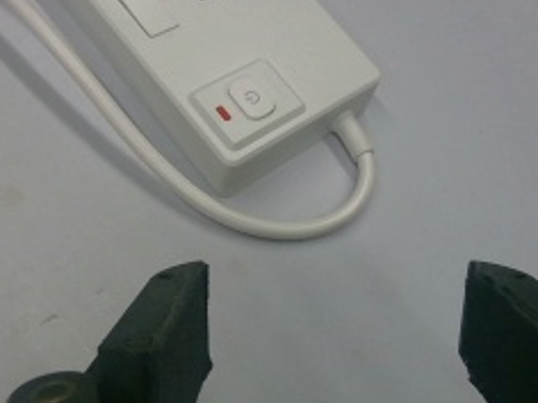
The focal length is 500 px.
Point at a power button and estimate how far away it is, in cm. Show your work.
Position in the image: (249, 94)
Opposite edges: (234, 80), (268, 114)
Size in pixels = √((268 − 234)² + (114 − 80)²) = 48 px
Physical size ≈ 1.9 cm
Distance = focal length × physical size ÷ size in pixels = 500 × 1.9 ÷ 48 = 19.8 cm
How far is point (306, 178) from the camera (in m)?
0.216
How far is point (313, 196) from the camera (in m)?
0.214
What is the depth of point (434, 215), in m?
0.226
